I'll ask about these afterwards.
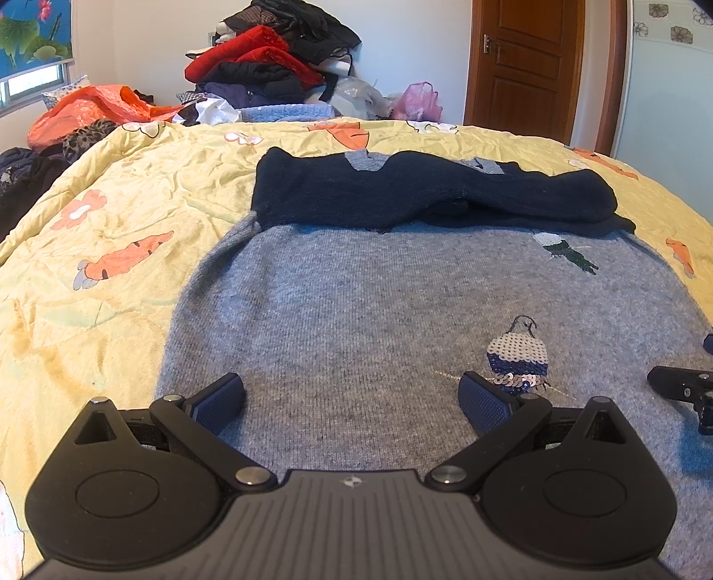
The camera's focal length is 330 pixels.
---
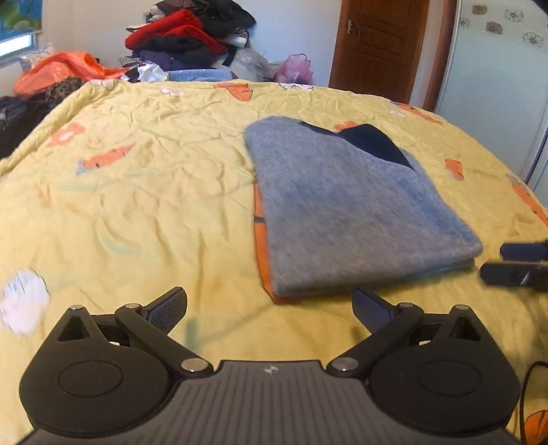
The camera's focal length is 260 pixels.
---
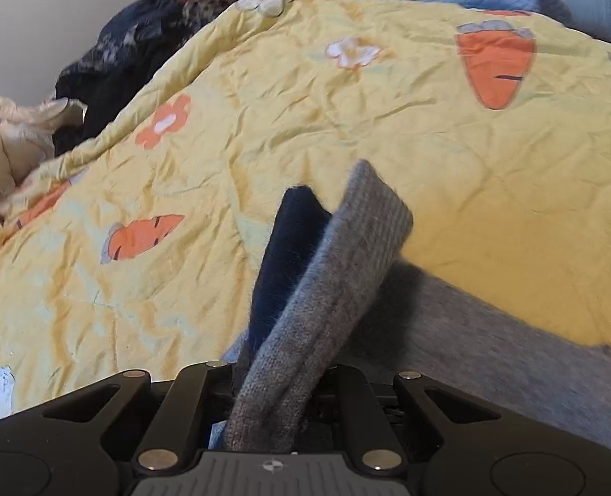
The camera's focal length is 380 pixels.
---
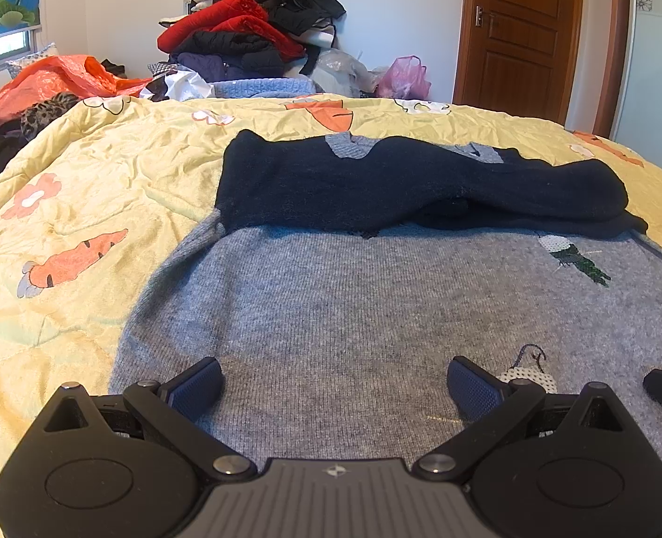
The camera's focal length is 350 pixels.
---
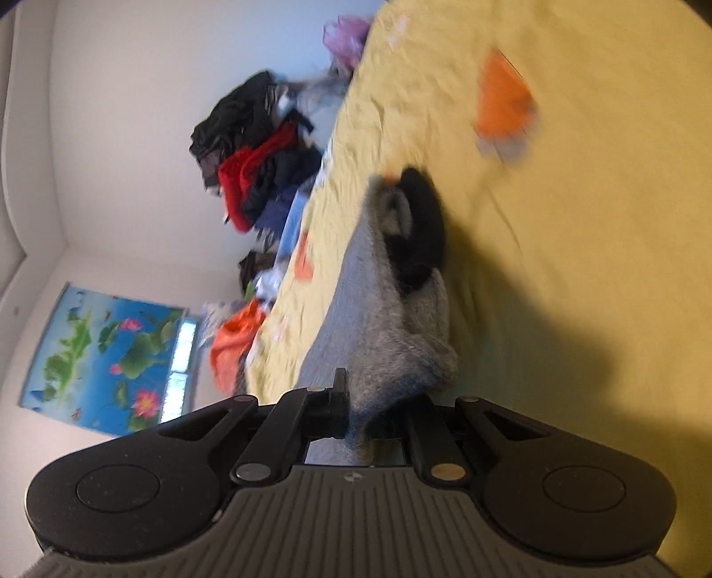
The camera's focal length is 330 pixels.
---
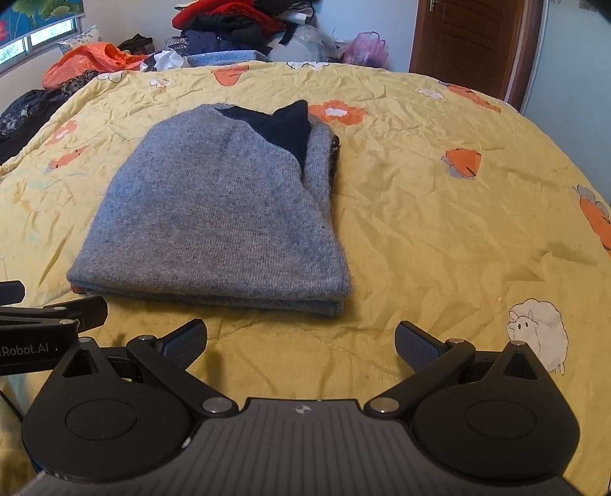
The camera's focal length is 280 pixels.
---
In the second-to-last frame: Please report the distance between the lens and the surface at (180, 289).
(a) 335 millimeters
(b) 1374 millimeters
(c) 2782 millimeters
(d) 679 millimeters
(c)
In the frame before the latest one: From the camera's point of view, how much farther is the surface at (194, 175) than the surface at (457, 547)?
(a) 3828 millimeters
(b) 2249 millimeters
(b)
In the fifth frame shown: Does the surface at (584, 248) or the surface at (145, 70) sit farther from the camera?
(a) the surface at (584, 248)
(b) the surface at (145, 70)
(b)
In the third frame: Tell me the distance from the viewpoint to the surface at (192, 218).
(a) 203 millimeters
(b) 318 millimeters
(b)
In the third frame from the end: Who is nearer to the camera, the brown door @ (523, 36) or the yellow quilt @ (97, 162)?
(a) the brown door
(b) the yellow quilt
(b)
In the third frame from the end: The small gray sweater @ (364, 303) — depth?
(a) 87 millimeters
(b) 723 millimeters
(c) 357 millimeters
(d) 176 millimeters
(d)
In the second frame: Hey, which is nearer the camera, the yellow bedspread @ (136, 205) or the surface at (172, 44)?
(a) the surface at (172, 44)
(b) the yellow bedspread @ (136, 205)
(b)
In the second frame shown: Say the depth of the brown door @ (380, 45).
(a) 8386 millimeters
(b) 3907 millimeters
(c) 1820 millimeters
(c)
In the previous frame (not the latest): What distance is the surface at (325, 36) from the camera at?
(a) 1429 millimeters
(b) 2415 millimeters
(a)
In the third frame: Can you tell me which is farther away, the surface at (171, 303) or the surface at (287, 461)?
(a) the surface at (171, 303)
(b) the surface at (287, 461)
(a)
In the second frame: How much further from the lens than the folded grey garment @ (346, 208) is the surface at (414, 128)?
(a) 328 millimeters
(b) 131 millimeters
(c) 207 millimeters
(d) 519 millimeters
(a)
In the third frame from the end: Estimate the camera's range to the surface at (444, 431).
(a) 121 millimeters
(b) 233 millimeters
(a)
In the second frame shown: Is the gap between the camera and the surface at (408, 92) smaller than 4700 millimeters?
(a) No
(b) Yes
(b)
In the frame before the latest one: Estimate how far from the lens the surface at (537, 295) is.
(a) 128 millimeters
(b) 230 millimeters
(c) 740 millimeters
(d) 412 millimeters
(a)
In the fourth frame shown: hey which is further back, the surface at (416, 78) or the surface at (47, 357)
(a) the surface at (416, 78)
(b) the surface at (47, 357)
(a)
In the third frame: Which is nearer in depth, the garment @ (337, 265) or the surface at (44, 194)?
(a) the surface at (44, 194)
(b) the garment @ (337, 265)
(b)
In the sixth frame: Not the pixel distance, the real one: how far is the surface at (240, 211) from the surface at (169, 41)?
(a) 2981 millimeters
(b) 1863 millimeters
(b)
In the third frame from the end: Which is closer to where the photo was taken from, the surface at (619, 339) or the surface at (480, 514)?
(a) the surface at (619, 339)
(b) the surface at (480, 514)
(b)
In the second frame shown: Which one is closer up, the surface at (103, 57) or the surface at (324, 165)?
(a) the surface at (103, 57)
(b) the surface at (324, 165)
(b)
